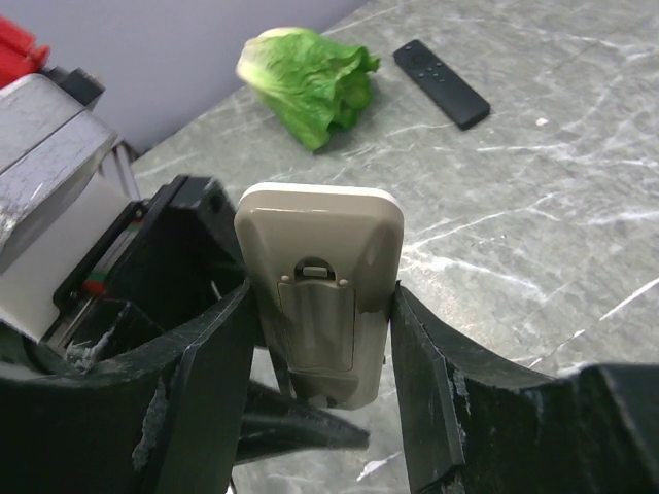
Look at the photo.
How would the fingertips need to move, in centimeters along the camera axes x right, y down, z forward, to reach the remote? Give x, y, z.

(14.1, -16.8, 28.3)

